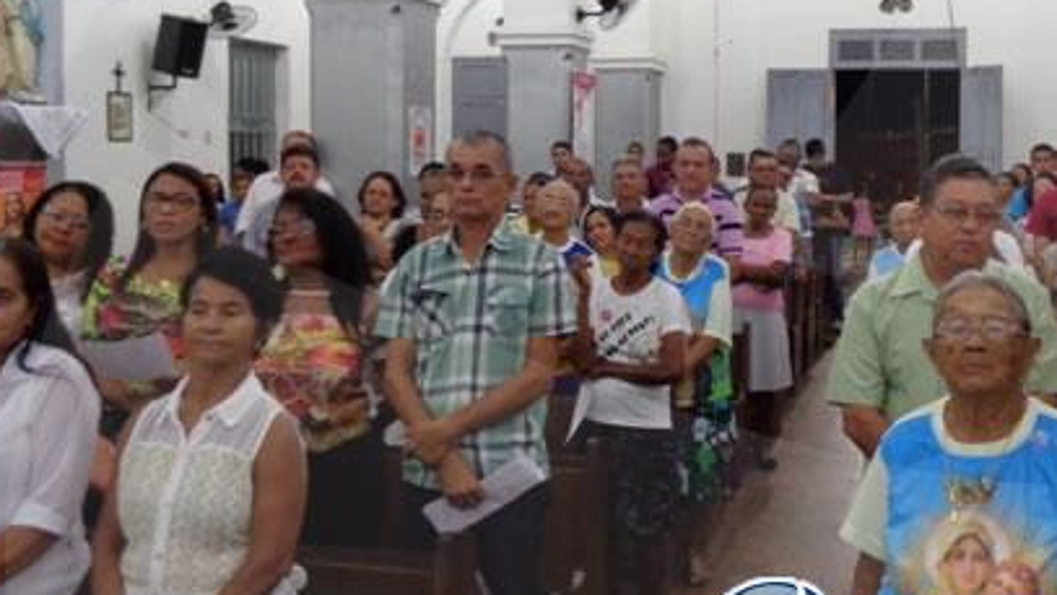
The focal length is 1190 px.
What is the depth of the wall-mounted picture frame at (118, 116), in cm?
418.6
